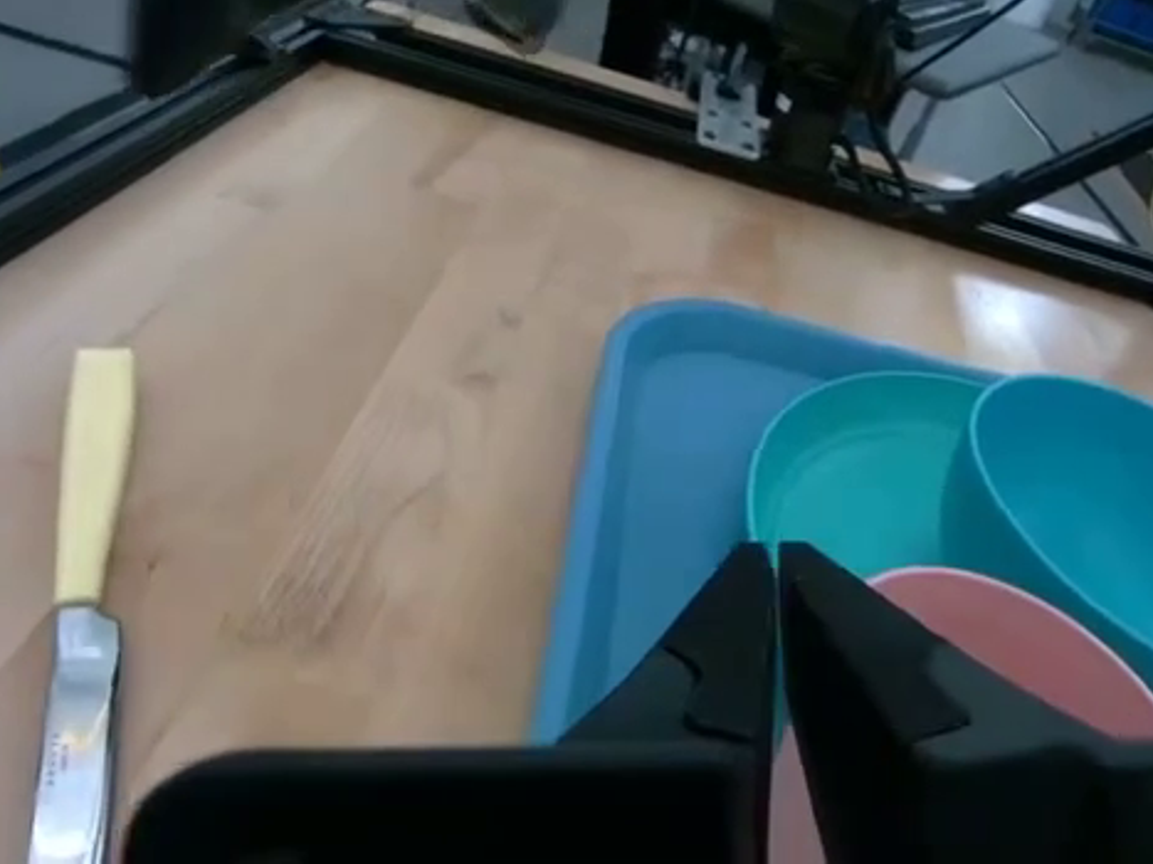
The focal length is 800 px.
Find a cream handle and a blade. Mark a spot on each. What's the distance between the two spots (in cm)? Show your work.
Cream handle: at (99, 418), depth ≈ 28.1 cm
Blade: at (77, 751), depth ≈ 20.3 cm
Gap in the image plane ≈ 10.1 cm
Depth gap = 28.1 - 20.3 = 7.8 cm
Distance = √(gap in the image plane² + depth gap²) = √(10.1² + 7.8²) = 12.8 cm
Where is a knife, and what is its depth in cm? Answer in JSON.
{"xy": [72, 815], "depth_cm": 19.3}
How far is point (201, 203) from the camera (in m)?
0.407
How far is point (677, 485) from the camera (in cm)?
34.5
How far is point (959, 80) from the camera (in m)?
0.838
